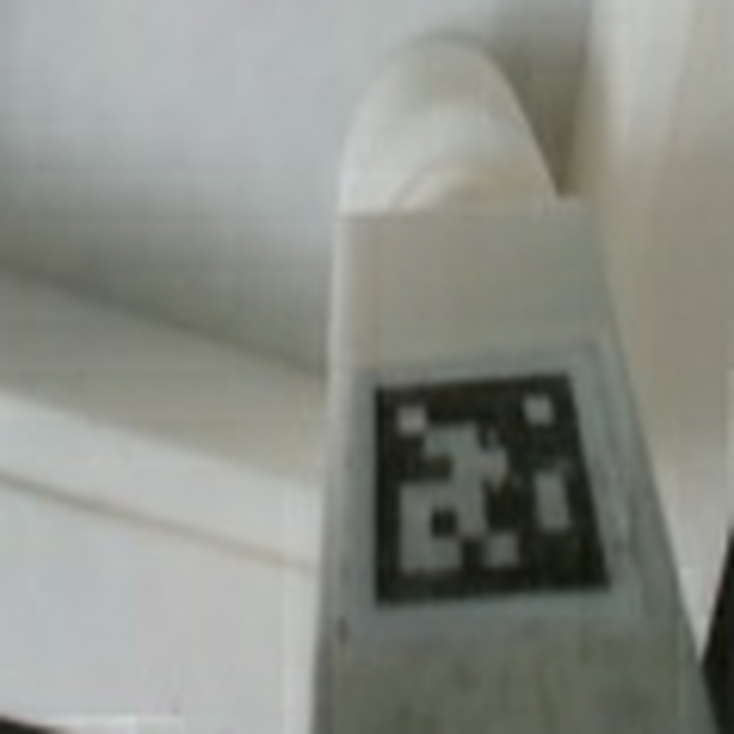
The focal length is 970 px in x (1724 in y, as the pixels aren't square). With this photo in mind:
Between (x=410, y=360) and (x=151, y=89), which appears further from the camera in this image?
(x=151, y=89)

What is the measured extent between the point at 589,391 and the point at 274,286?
2.94 inches

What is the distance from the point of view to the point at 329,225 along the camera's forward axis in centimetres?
15.9

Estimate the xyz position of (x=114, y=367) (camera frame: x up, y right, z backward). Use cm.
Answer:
(0.0, -3.8, -15.0)

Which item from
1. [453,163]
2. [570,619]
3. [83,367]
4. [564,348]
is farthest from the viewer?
[83,367]

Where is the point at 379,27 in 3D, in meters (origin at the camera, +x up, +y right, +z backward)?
(0.030, 0.002, -0.153)

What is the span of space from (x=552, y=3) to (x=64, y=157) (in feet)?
0.255

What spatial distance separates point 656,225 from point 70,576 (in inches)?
3.46

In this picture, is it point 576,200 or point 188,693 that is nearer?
point 576,200

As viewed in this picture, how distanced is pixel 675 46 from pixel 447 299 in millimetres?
43

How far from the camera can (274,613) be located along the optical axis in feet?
0.476

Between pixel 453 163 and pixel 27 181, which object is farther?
pixel 27 181

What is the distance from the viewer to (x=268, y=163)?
6.18 inches

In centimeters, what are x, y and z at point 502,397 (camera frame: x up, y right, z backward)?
(-0.2, 1.4, -9.8)

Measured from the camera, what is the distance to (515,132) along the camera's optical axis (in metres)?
0.136

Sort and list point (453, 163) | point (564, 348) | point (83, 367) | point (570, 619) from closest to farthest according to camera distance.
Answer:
point (570, 619)
point (564, 348)
point (453, 163)
point (83, 367)

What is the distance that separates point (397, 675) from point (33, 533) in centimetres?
8.7

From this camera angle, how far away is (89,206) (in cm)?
15.9

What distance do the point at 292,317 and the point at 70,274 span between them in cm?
3.5

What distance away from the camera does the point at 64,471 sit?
141 millimetres

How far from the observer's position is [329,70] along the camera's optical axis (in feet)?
0.505

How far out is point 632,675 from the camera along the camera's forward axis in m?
0.069

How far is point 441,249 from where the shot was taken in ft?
0.371
